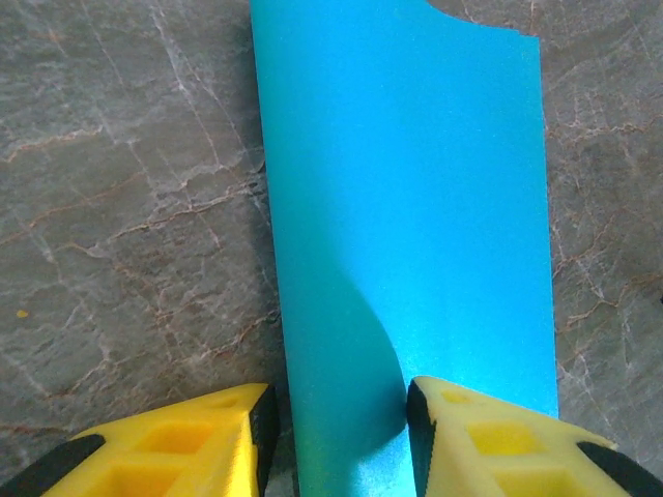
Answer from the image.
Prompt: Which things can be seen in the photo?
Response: A blue sheet, two yellow and black gripper fingers, and a grey veined surface.

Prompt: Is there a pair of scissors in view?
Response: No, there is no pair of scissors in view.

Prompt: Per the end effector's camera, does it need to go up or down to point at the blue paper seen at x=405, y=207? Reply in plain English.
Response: It's up.

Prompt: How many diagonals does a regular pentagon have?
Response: Five diagonals

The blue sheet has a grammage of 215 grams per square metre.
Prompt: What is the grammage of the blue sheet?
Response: 215 grams per square metre

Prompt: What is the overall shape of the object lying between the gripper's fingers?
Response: It is a roughly rectangular sheet that is curled or folded over along one side.

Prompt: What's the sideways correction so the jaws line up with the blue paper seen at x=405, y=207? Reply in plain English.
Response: 1.8cm right to line up with the blue paper seen at x=405, y=207.

